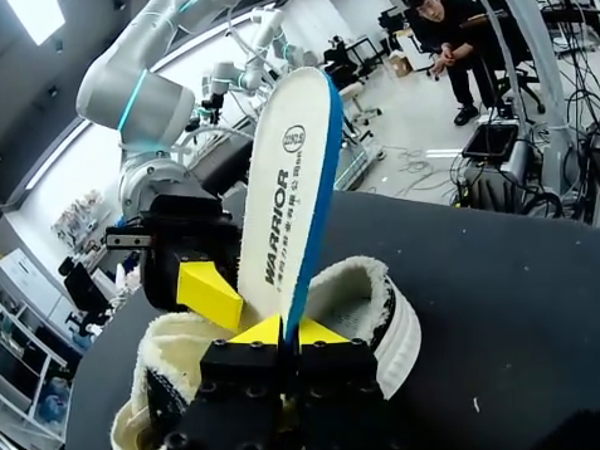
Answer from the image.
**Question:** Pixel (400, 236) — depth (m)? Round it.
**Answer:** approx. 0.2m

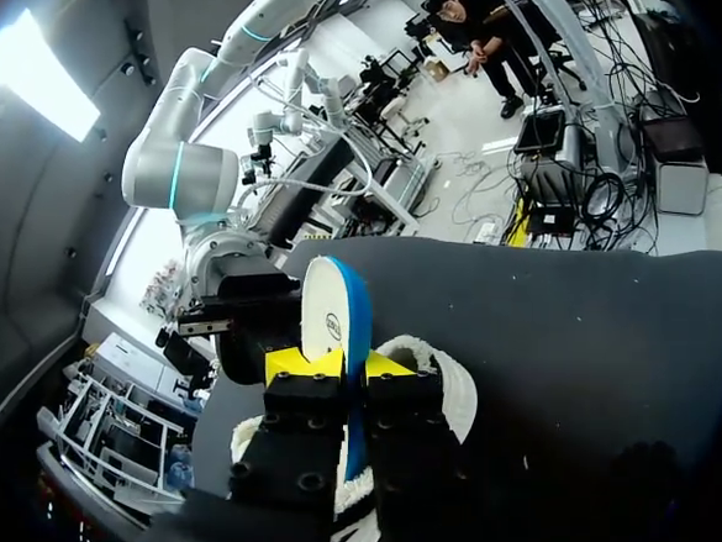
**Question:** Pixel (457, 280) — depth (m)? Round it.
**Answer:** approx. 0.2m

